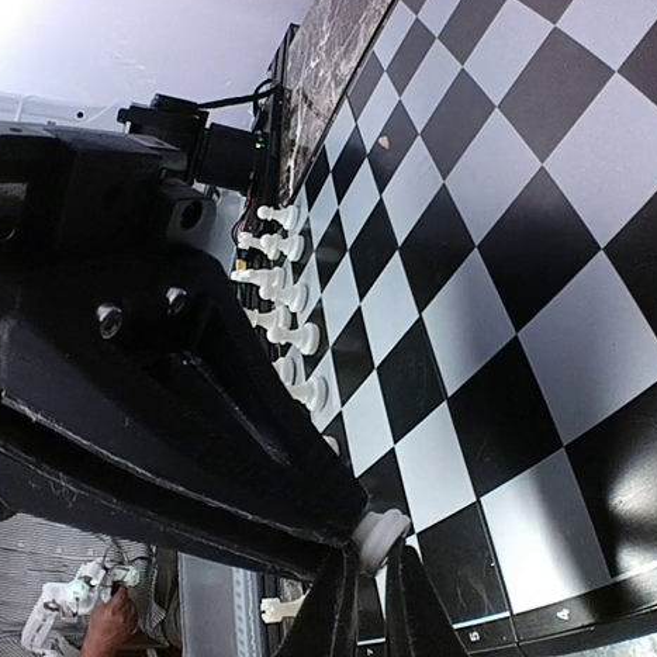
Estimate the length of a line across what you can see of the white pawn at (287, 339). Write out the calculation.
Physical size ~ 2.5 cm
Edges: (268, 339), (320, 339)
Size in pixels = 320 - 268 = 52 px
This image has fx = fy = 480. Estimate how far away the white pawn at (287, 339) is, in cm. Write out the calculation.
Depth = focal length * physical size / size in pixels = 480 * 2.5 / 52 = 23.1 cm
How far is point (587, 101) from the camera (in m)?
0.103
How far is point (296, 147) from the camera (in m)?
0.383
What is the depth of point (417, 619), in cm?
6.5
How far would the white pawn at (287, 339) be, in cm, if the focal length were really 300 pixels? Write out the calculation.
Depth = focal length * physical size / size in pixels = 300 * 2.5 / 52 = 14.4 cm
